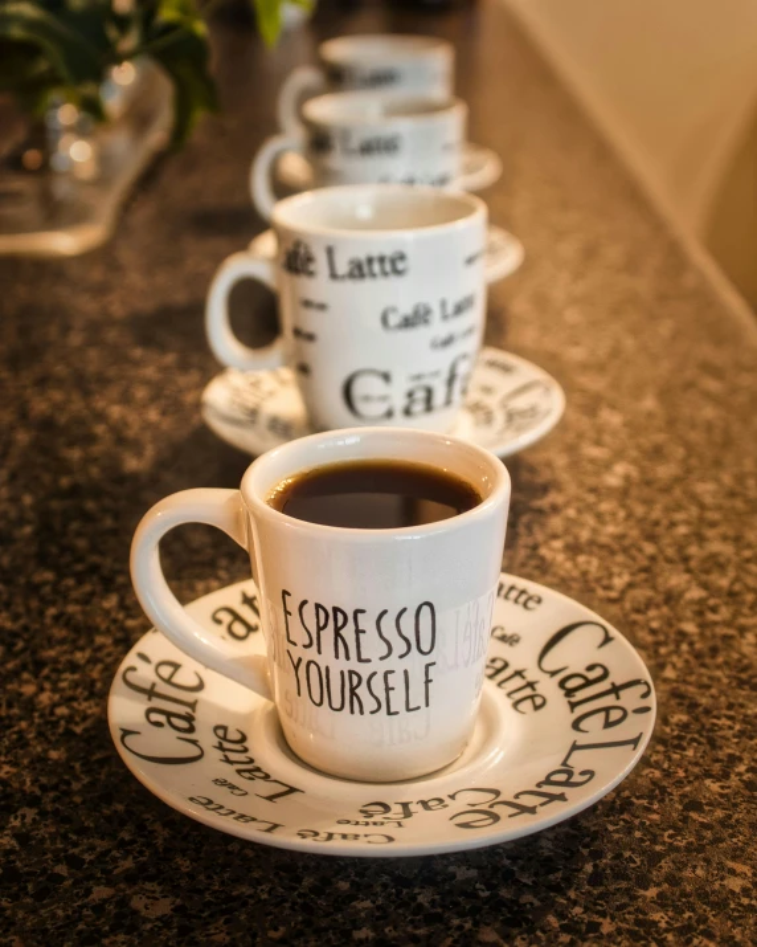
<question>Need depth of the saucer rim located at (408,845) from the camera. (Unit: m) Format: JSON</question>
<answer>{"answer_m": 0.382}</answer>
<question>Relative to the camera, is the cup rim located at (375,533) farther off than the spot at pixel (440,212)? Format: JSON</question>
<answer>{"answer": false}</answer>
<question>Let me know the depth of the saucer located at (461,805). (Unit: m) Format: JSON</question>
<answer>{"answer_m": 0.410}</answer>
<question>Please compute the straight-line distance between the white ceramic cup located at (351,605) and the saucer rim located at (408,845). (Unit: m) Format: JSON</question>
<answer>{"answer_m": 0.059}</answer>
